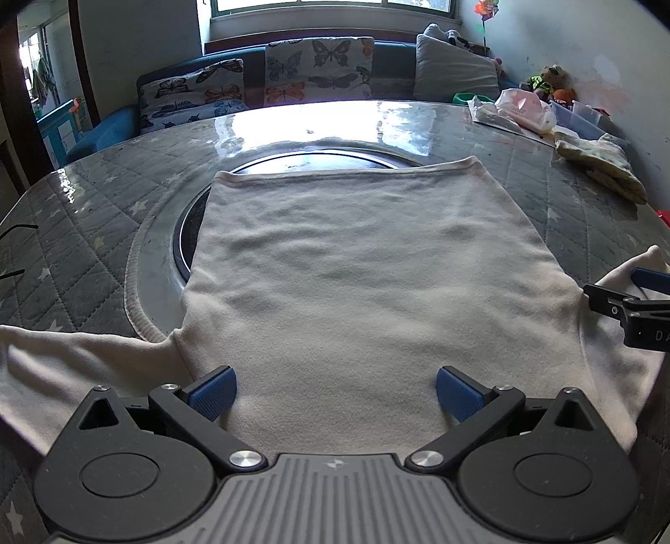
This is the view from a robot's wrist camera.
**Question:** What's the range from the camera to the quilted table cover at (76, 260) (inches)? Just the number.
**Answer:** 9

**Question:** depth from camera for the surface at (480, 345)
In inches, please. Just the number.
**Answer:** 6

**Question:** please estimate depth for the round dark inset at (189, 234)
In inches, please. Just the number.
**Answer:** 9

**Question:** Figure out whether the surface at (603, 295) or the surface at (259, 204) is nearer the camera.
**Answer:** surface at (603, 295)

